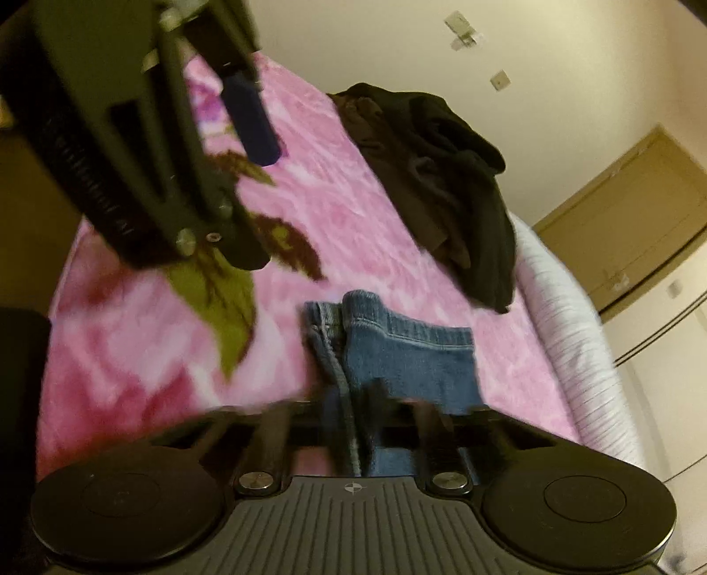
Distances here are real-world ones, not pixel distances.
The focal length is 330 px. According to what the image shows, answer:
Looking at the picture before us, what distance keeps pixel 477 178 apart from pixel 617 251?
1.999 m

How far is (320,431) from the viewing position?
0.297 feet

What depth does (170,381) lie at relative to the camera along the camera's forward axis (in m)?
0.098

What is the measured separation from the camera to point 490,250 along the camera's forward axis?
0.376 m

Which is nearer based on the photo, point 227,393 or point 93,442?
point 93,442

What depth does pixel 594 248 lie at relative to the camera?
68.88 inches

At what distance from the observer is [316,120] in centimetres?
33.4

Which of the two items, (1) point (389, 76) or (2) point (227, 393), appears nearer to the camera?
(2) point (227, 393)

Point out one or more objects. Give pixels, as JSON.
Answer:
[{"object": "jeans", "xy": [411, 357]}]

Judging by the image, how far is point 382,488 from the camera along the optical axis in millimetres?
57

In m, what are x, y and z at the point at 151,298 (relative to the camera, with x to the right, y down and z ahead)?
(-0.076, -0.003, 0.105)

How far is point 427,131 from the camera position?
0.387 metres

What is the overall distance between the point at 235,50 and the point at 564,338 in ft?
2.544

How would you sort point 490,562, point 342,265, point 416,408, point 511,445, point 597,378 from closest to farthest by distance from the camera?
1. point 490,562
2. point 511,445
3. point 416,408
4. point 342,265
5. point 597,378

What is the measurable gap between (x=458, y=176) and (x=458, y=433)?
1.236ft

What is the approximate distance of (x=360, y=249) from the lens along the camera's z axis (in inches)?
9.75

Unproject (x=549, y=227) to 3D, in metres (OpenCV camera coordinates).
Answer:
(1.359, -0.564, 2.004)

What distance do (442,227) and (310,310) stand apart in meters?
0.276
